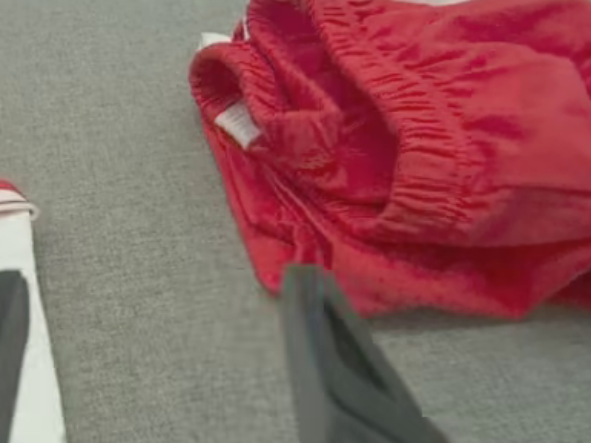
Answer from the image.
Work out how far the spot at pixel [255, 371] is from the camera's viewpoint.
0.201m
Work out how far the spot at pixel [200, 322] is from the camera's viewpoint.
0.210m
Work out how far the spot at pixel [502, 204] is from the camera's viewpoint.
0.200m
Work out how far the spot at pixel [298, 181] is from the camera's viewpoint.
0.237m
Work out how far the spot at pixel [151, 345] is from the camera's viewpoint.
0.202m
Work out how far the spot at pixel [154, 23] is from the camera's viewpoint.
0.350m
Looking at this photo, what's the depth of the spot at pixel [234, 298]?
0.219m
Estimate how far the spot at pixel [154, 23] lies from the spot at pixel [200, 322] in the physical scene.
0.189m
